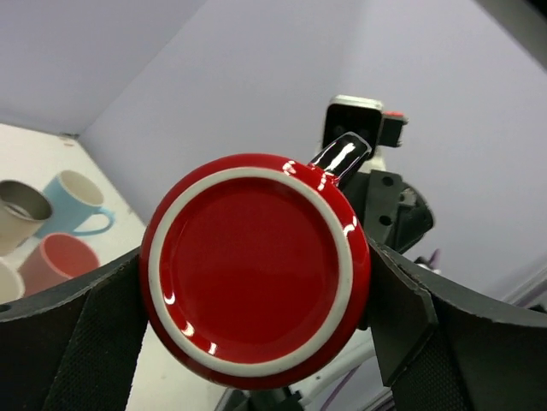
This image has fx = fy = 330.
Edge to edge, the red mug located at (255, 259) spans 0.08 metres.
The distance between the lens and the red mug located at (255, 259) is 0.11 metres.
